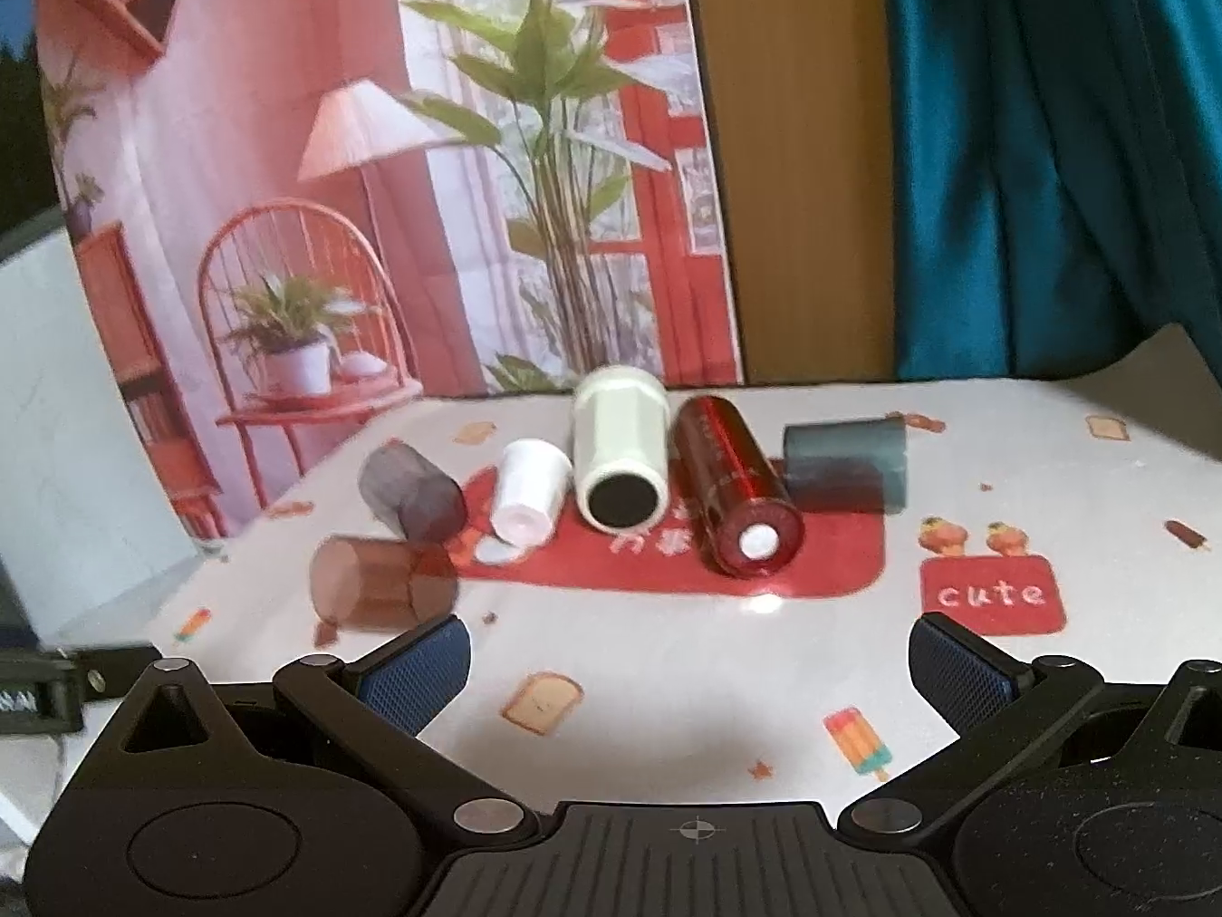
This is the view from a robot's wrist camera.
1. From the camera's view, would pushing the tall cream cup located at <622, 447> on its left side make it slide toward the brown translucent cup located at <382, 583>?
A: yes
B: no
B
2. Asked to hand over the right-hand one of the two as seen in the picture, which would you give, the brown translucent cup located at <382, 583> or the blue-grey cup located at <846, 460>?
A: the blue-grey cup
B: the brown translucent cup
A
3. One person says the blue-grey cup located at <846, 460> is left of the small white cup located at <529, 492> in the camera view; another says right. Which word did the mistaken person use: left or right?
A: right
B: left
B
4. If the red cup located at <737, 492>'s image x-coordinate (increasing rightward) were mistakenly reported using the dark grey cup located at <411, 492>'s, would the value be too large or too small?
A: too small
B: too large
A
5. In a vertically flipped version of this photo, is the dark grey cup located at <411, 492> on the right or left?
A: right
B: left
B
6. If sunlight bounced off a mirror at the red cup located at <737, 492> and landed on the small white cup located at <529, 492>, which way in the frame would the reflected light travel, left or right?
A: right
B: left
B
